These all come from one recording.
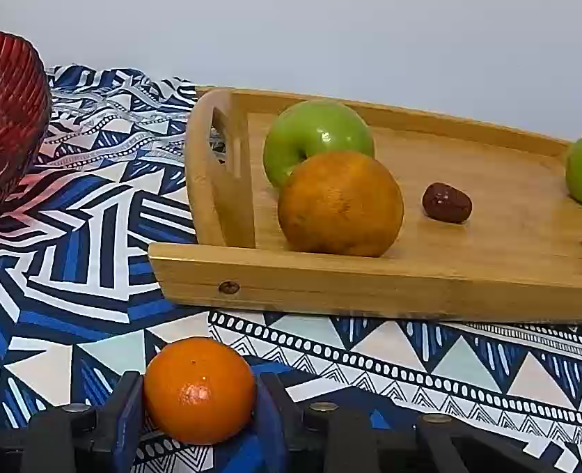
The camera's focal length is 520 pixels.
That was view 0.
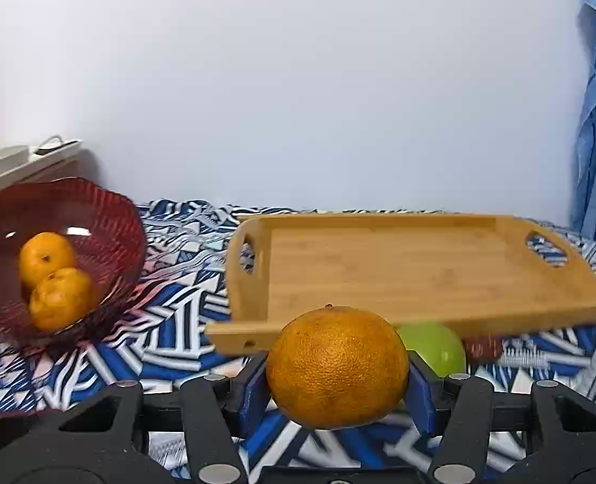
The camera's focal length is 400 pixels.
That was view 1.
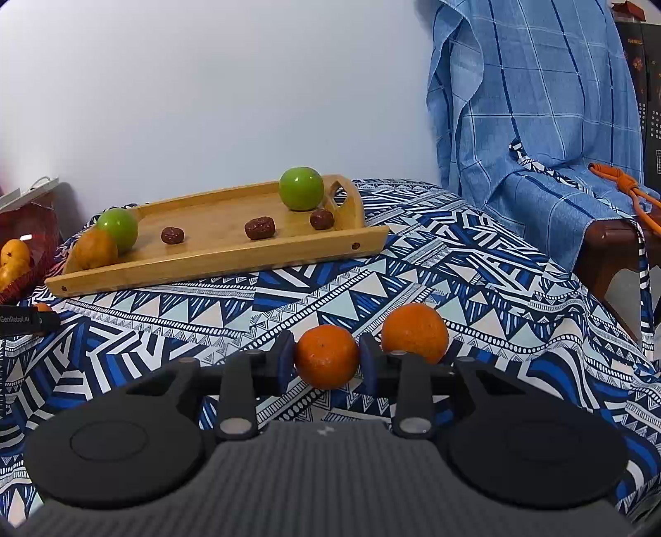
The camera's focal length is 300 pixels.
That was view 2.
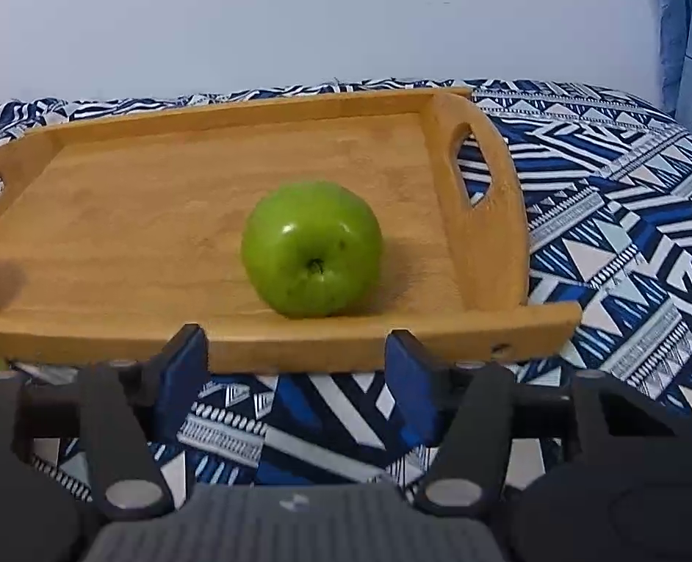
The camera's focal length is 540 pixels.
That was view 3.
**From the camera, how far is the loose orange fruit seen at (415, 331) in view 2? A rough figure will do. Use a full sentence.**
The distance between the lens and the loose orange fruit seen at (415, 331) in view 2 is 16 centimeters.

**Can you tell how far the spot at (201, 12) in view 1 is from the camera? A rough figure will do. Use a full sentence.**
From the lens, the spot at (201, 12) in view 1 is about 56 centimeters away.

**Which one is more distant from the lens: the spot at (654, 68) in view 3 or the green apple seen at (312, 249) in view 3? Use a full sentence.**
Given the spot at (654, 68) in view 3 and the green apple seen at (312, 249) in view 3, the farther one from the lens is the spot at (654, 68) in view 3.

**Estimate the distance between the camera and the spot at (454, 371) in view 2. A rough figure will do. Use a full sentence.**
The camera sees the spot at (454, 371) in view 2 at a depth of 8 centimeters.

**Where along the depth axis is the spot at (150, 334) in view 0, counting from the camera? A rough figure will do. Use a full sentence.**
From the lens, the spot at (150, 334) in view 0 is about 19 centimeters away.

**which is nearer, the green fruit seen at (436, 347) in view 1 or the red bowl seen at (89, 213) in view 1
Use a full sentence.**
Out of the green fruit seen at (436, 347) in view 1 and the red bowl seen at (89, 213) in view 1, closest to the camera is the green fruit.

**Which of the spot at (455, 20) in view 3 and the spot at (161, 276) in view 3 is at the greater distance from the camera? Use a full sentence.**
Given the spot at (455, 20) in view 3 and the spot at (161, 276) in view 3, the farther one from the lens is the spot at (455, 20) in view 3.

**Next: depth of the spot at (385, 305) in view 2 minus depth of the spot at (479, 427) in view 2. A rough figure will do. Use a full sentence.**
The spot at (385, 305) in view 2 sits deeper in the scene than the spot at (479, 427) in view 2, by 17 centimeters.

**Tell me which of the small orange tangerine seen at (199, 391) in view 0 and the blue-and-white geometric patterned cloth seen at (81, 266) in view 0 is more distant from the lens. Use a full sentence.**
Between the small orange tangerine seen at (199, 391) in view 0 and the blue-and-white geometric patterned cloth seen at (81, 266) in view 0, the greater distance from the camera belongs to the blue-and-white geometric patterned cloth.

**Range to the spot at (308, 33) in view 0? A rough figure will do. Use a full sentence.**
Relative to the camera, the spot at (308, 33) in view 0 sits at a depth of 56 centimeters.

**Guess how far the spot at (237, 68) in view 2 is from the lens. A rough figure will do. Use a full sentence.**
Seen from the camera, the spot at (237, 68) in view 2 lies at a depth of 53 centimeters.

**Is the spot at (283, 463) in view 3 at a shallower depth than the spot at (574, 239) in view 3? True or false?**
true

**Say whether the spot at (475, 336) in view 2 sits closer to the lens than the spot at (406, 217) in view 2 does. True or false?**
true

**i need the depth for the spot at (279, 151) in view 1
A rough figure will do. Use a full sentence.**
Measured from the camera, the spot at (279, 151) in view 1 is 66 centimeters away.

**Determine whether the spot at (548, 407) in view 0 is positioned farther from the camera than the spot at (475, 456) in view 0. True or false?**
true

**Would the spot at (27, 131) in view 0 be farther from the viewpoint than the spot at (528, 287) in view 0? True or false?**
true

